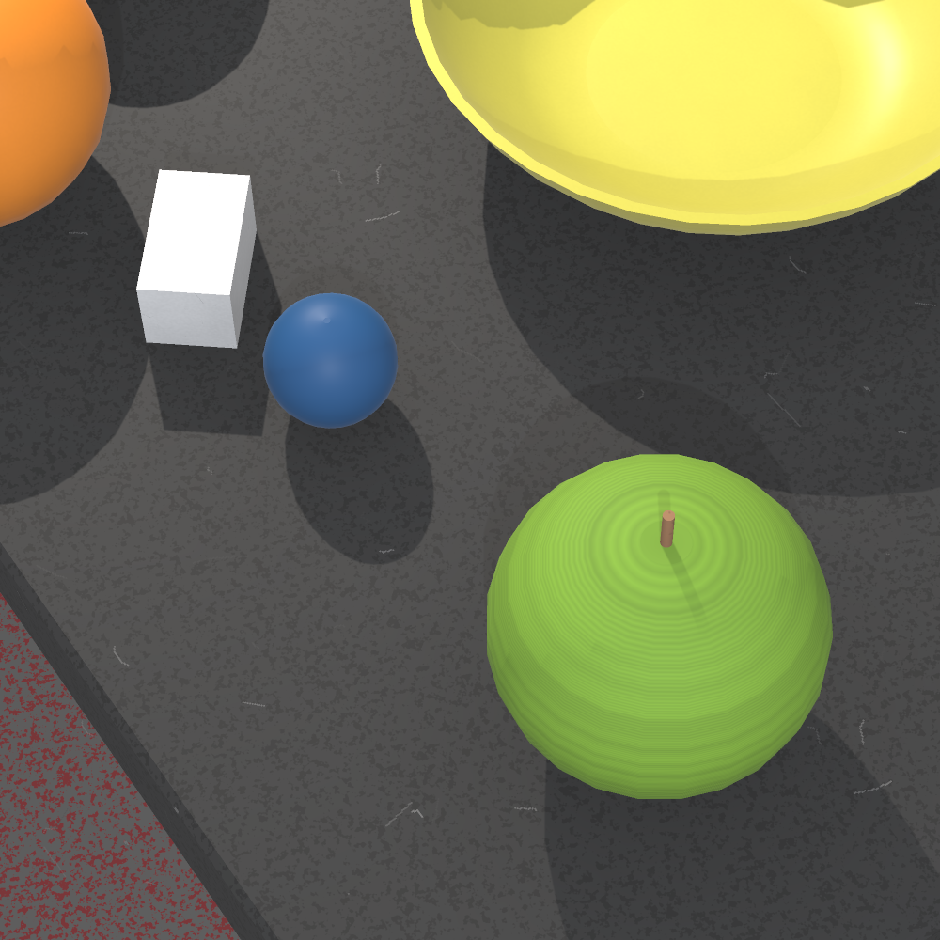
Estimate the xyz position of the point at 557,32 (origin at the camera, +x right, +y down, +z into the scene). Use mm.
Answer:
(23, -114, 713)

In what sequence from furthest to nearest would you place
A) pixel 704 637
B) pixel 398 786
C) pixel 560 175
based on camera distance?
pixel 560 175 → pixel 398 786 → pixel 704 637

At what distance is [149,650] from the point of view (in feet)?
2.027

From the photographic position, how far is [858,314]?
2.191 feet

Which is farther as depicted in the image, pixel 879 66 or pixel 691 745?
pixel 879 66

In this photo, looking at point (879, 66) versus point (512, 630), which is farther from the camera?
point (879, 66)

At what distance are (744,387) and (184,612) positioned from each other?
0.474 feet

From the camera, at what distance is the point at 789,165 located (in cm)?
68.8

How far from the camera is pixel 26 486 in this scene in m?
0.642

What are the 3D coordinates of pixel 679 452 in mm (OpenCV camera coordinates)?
(49, -4, 646)

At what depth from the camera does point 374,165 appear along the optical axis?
69.5 cm

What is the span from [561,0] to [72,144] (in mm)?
142

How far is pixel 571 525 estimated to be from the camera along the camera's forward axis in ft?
1.839

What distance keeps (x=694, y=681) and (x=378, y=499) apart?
11.9 centimetres

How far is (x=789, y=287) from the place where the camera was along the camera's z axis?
672 mm

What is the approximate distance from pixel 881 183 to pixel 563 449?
102 millimetres

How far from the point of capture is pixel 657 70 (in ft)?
2.317
